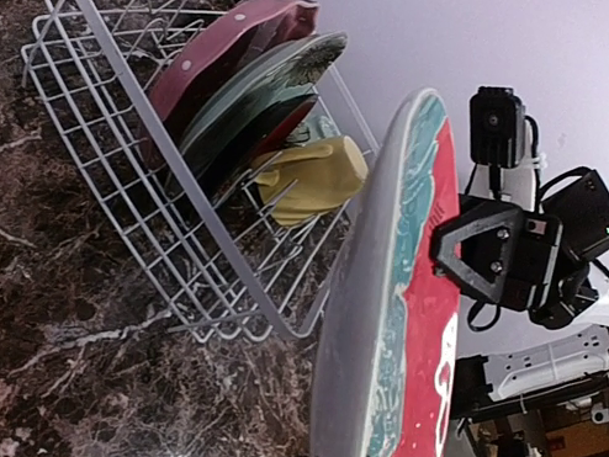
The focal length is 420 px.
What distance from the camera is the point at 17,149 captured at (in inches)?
10.03

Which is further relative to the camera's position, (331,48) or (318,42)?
(331,48)

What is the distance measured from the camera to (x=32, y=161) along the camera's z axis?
26.4 centimetres

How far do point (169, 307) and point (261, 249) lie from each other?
158 mm

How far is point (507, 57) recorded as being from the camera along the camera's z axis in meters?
0.60

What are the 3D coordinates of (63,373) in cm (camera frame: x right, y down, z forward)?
(-15.6, 9.1, 23.1)

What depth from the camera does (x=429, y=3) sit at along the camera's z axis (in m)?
0.61

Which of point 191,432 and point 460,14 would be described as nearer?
point 191,432

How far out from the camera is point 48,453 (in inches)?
7.80

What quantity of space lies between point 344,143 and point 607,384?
76.3 cm

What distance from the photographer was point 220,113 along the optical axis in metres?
0.26

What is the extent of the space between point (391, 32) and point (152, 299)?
0.58m

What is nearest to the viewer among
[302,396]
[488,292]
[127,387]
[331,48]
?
[488,292]

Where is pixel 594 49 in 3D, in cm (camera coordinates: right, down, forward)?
(46.7, -29.9, 53.5)

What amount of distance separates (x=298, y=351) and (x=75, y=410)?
0.895 ft

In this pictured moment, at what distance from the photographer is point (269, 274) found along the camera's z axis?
466mm

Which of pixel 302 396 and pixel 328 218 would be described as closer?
pixel 302 396

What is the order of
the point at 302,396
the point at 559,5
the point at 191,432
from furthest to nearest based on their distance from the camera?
the point at 559,5 → the point at 302,396 → the point at 191,432

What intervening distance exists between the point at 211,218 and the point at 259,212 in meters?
0.20

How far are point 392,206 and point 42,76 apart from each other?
33.2 cm

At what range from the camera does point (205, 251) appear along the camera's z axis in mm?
387

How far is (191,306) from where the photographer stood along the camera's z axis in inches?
13.86

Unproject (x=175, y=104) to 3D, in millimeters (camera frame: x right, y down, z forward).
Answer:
(-83, -81, 258)
